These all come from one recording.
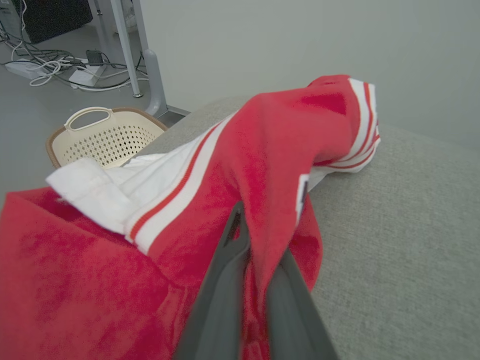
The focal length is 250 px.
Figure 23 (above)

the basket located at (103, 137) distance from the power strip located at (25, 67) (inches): 36.4
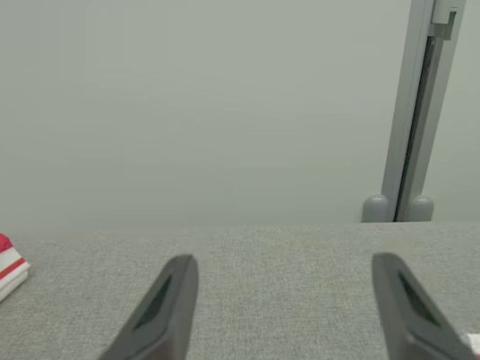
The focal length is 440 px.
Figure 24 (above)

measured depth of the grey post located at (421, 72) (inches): 24.4
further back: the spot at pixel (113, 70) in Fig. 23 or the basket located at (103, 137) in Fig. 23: spot at pixel (113, 70) in Fig. 23
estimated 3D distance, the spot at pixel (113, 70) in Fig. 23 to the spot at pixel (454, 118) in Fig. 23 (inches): 55.2
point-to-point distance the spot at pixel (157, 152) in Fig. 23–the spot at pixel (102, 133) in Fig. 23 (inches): 22.8
